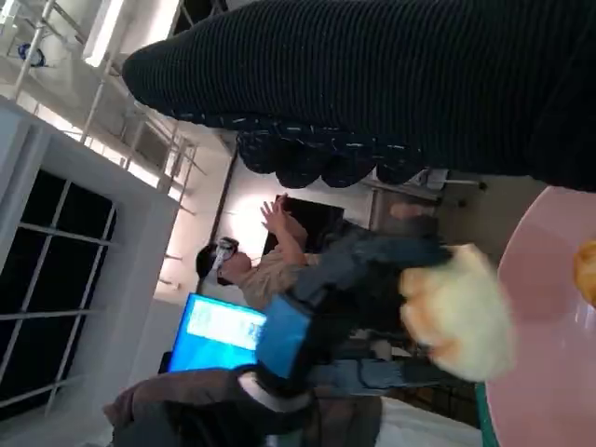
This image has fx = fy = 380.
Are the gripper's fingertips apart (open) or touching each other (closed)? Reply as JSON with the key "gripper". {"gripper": "open"}
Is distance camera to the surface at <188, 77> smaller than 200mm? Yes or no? Yes
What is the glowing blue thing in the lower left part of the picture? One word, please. monitor
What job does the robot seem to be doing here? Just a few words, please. handling bread rolls
